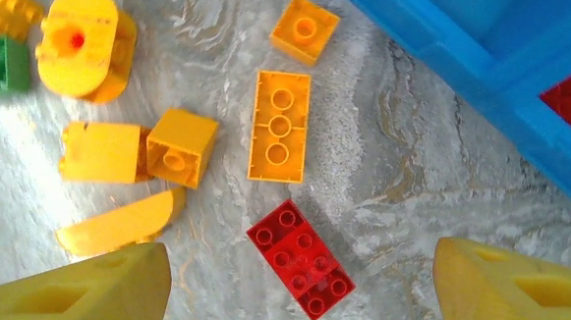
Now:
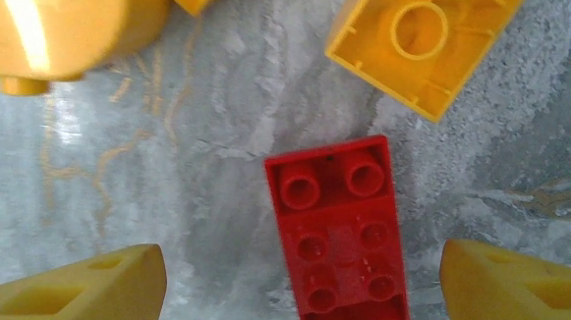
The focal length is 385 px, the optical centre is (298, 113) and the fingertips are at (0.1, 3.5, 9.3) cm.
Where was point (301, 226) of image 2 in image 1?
[273, 252]
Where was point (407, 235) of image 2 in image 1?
[338, 242]
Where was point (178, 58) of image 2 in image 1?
[197, 209]
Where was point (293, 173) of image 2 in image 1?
[257, 229]
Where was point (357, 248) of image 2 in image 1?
[301, 251]
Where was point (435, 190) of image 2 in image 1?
[338, 214]
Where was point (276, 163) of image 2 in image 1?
[251, 230]
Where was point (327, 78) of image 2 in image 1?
[262, 187]
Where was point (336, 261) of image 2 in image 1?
[296, 262]
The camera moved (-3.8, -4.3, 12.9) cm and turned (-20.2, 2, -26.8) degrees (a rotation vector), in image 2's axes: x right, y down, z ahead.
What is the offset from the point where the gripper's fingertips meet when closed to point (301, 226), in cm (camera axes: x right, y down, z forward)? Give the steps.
In image 1: (273, 252)
Lens distortion: small
Without the rotation = (273, 252) rotated by (20.2, -2, 26.8) degrees = (235, 88)
Parallax in y = 88 − 226 = -138 px
Pixels from centre = 88 − 113 = -25 px
Depth = (focal length × move down − pixels from centre × move ahead) / parallax = (385 × (-4.3) − (-25) × 12.9) / (-138) = (-1655.5 − (-322.5)) / (-138) = -1333 / (-138) = 9.7 cm
Right of the camera = (x − centre x) × depth / focal length = (301 − 298) × 9.7 / 385 = 0.1 cm
Down from the camera = (y − centre y) × depth / focal length = (226 − 113) × 9.7 / 385 = 2.8 cm
Offset = (right, down, depth) − fingertips = (0.1, 2.8, 9.7) − (0.1, 3.5, 9.3) = (0.0, -0.7, 0.4) cm
Between the fingers? maybe
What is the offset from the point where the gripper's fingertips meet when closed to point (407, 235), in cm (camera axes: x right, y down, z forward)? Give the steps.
In image 1: (338, 242)
Lens distortion: small
Without the rotation = (338, 242) rotated by (20.2, -2, 26.8) degrees = (294, 107)
Parallax in y = 107 − 235 = -128 px
Pixels from centre = 107 − 113 = -6 px
Depth = (focal length × move down − pixels from centre × move ahead) / parallax = (385 × (-4.3) − (-6) × 12.9) / (-128) = (-1655.5 − (-77.4)) / (-128) = -1578.1 / (-128) = 12.3 cm
Right of the camera = (x − centre x) × depth / focal length = (407 − 298) × 12.3 / 385 = 3.5 cm
Down from the camera = (y − centre y) × depth / focal length = (235 − 113) × 12.3 / 385 = 3.9 cm
Offset = (right, down, depth) − fingertips = (3.5, 3.9, 12.3) − (0.1, 3.5, 9.3) = (3.4, 0.4, 3.0) cm
Between the fingers? no
